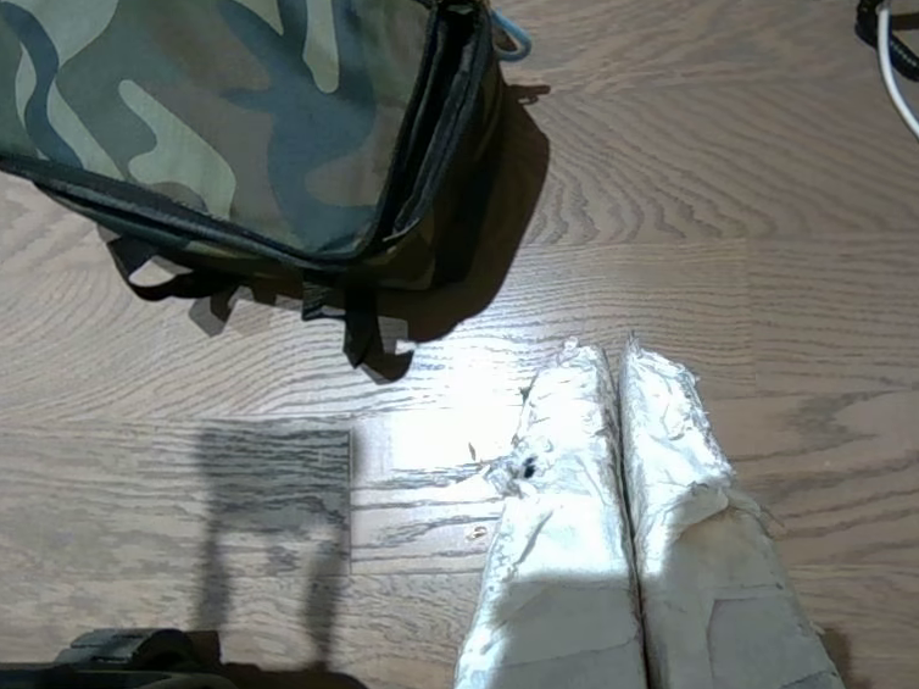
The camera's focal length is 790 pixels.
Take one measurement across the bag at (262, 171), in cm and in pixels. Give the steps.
Actual span ≈ 34.7 cm
Endpoints: (4, 171), (491, 171)
Span in the image = 491 - 4 = 487 px
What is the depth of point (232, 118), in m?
0.495
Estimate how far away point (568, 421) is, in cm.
9.5
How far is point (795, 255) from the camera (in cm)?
63.0
